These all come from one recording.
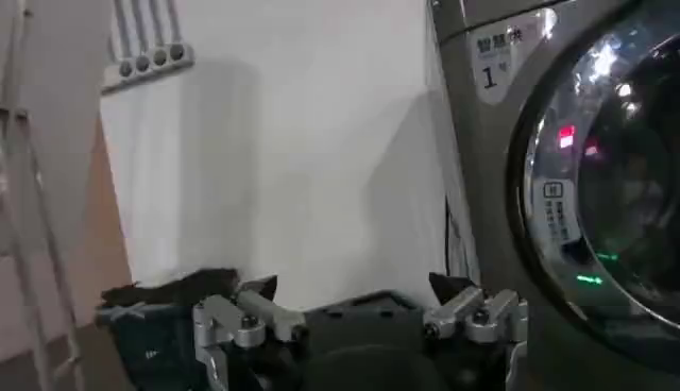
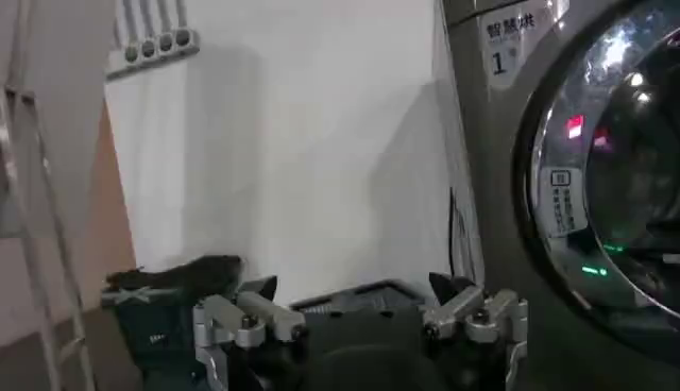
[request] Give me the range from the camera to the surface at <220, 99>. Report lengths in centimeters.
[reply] 155.7cm
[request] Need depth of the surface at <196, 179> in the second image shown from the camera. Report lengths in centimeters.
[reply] 161.0cm
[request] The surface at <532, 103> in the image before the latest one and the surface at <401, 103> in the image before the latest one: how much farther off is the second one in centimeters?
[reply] 85.5cm
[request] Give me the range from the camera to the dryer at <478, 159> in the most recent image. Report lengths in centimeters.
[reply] 60.5cm
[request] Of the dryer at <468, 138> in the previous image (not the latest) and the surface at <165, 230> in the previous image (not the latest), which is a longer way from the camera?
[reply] the surface at <165, 230> in the previous image (not the latest)
